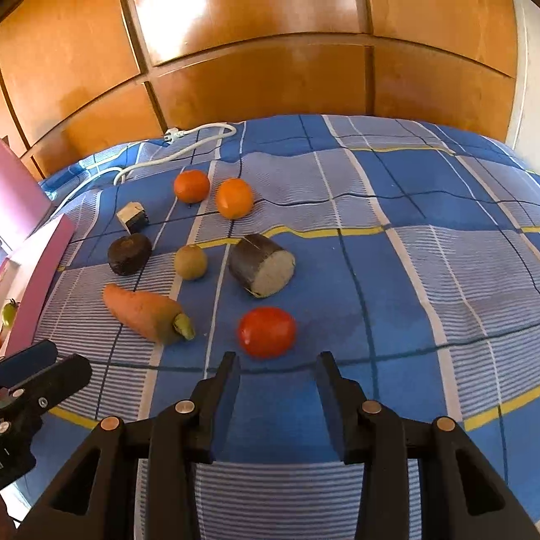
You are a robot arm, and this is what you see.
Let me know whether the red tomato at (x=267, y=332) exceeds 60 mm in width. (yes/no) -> no
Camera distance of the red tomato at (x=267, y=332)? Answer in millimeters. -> 130 mm
